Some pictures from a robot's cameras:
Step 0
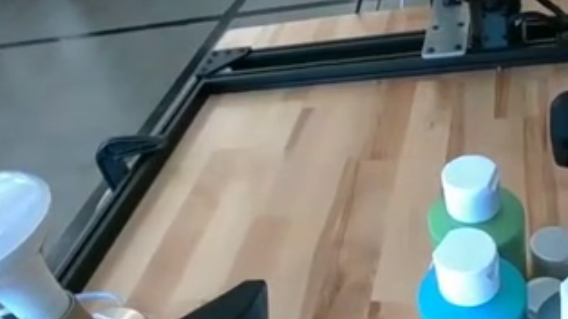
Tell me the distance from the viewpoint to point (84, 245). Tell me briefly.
0.581 meters.
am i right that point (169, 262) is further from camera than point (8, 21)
no
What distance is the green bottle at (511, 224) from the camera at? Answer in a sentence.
Its depth is about 0.277 meters.
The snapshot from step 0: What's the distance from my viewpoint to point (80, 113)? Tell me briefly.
Roughly 2.832 meters from the viewpoint.
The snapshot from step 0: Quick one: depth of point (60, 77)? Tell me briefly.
Close to 3.230 meters.
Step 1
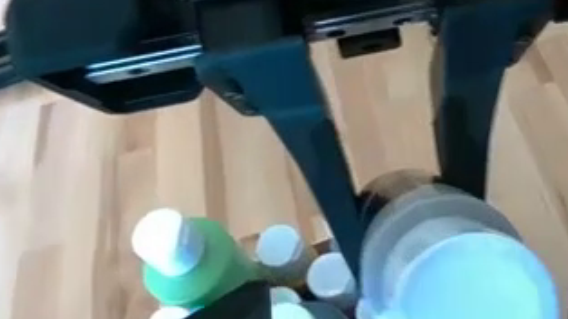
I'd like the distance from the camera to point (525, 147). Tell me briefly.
Approximately 0.437 meters.
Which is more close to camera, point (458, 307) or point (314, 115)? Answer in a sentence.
It looks like point (458, 307) is nearer.
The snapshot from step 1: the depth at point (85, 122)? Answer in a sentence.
I'd estimate 0.621 meters.
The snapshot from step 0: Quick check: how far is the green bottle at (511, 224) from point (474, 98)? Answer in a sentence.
It's about 0.355 meters.
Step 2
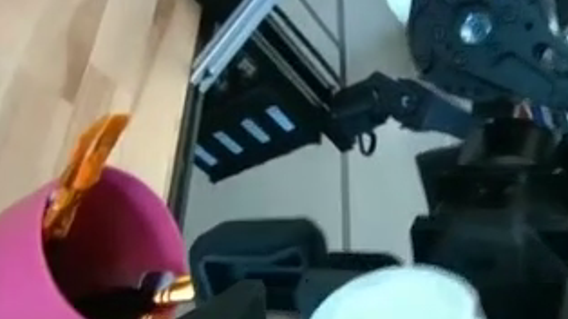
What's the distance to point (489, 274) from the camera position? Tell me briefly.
Close to 0.168 meters.
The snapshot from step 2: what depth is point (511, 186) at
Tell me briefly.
0.193 meters, roughly.
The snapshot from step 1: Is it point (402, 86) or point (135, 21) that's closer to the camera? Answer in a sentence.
Point (135, 21) is nearer.
